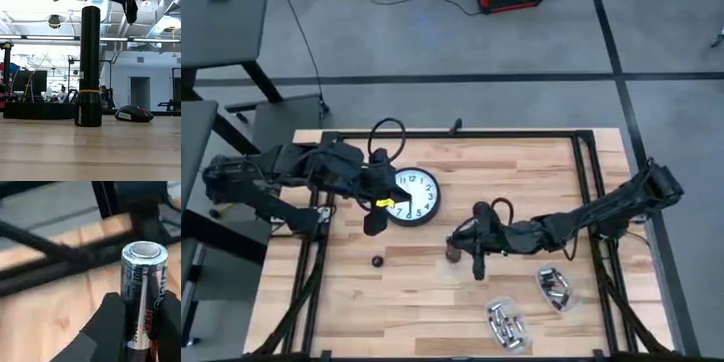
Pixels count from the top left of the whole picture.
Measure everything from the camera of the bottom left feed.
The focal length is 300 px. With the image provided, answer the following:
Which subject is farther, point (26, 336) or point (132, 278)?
point (26, 336)

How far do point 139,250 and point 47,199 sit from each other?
135.04 inches

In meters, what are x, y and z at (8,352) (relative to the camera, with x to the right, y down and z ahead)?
(-0.122, 0.121, 0.475)

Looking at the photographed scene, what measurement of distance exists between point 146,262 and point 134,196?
447 mm

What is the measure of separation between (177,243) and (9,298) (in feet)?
1.100

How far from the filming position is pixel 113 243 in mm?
612

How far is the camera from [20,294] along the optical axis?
588 mm

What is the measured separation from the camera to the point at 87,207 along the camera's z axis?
114.66 inches

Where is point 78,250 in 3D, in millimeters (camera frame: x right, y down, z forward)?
(-22, -40, 578)

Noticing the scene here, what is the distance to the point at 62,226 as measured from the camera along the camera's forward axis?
2737 millimetres

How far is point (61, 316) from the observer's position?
50.5 centimetres

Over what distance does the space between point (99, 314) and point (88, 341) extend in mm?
16

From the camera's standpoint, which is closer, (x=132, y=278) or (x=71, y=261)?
(x=132, y=278)

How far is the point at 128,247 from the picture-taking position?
9.8 cm

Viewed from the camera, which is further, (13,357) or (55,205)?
(55,205)

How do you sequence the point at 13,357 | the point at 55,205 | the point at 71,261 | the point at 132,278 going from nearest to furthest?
the point at 132,278 < the point at 13,357 < the point at 71,261 < the point at 55,205

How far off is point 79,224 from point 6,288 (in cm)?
213.1

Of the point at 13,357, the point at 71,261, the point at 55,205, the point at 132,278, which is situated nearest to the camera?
the point at 132,278

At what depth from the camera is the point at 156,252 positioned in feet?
0.317

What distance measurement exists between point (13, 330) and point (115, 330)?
0.463 m

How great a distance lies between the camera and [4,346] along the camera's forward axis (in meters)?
0.488

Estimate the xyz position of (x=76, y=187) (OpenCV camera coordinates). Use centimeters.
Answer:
(-15.7, -95.7, 346.6)

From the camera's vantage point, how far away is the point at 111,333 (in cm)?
7.4
